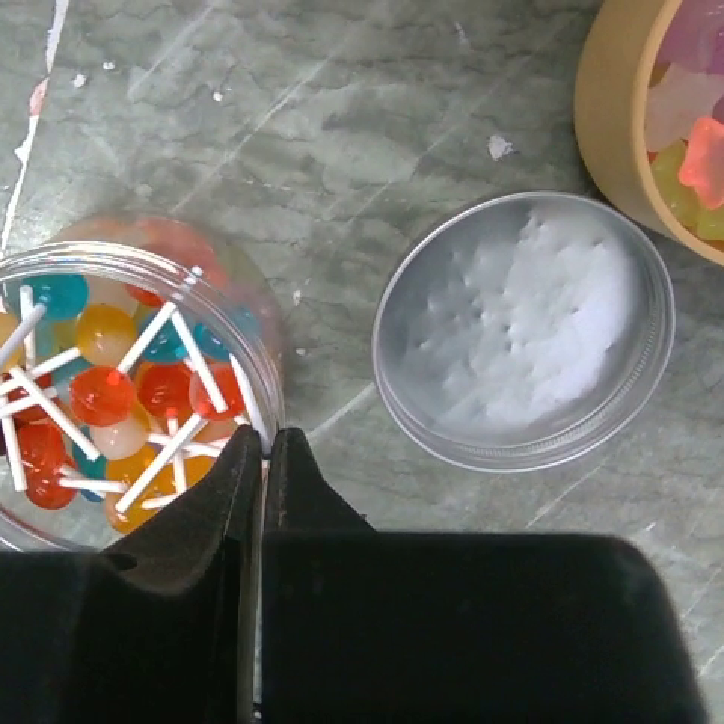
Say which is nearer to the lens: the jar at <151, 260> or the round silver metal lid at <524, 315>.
The jar
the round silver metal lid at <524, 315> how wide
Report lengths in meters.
Around 0.089 meters
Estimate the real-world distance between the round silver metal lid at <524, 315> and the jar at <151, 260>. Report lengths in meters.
Around 0.112 meters
